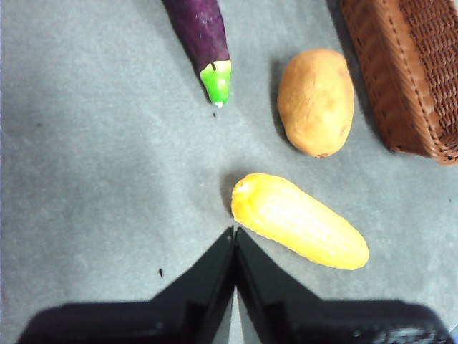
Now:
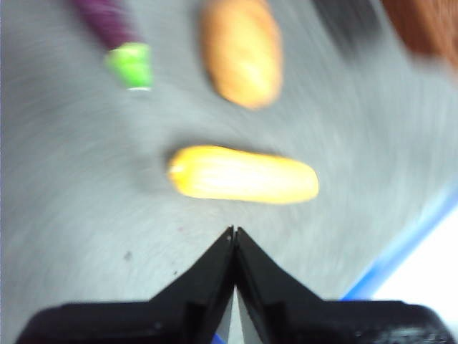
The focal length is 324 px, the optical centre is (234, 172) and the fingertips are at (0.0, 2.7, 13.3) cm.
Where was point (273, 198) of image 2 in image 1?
[319, 256]
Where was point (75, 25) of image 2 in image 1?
[169, 39]
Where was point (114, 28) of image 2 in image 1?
[212, 42]
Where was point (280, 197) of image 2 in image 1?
[326, 257]
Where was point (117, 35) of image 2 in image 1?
[213, 49]
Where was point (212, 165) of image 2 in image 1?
[281, 194]
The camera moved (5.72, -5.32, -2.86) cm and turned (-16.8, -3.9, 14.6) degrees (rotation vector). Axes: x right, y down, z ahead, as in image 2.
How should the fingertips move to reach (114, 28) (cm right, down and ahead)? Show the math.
In image 1: (212, 42)
Lens distortion: small
Without the rotation = (212, 42) rotated by (16.8, 3.9, -14.6) degrees = (181, -75)
Disparity in y = -75 − 28 = -103 px
Pixels from centre = -75 − 172 = -247 px
Depth = (focal length × move down − pixels from centre × move ahead) / disparity = (324 × (-5.32) − (-247) × (-2.86)) / (-103) = (-1723.68 − 706.42) / (-103) = -2430.1 / (-103) = 23.6 cm
Right of the camera ≈ -8.6 cm
Down from the camera ≈ -10.4 cm
Offset = (right, down, depth) − fingertips = (-8.6, -10.4, 23.6) − (0.0, 2.7, 13.3) = (-8.6, -13.1, 10.3) cm
Would closing now pinch that exact spot? no
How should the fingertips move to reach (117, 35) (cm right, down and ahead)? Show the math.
In image 1: (213, 49)
Lens distortion: small
Without the rotation = (213, 49) rotated by (16.8, 3.9, -14.6) degrees = (184, -66)
Disparity in y = -66 − 35 = -101 px
Pixels from centre = -66 − 172 = -238 px
Depth = (focal length × move down − pixels from centre × move ahead) / disparity = (324 × (-5.32) − (-238) × (-2.86)) / (-101) = (-1723.68 − 680.68) / (-101) = -2404.36 / (-101) = 23.8 cm
Right of the camera = (x − centre x) × depth / focal length = (117 − 234) × 23.8 / 324 = -8.6 cm
Down from the camera = (y − centre y) × depth / focal length = (35 − 172) × 23.8 / 324 = -10.1 cm
Offset = (right, down, depth) − fingertips = (-8.6, -10.1, 23.8) − (0.0, 2.7, 13.3) = (-8.6, -12.8, 10.5) cm
Would closing now pinch that exact spot? no
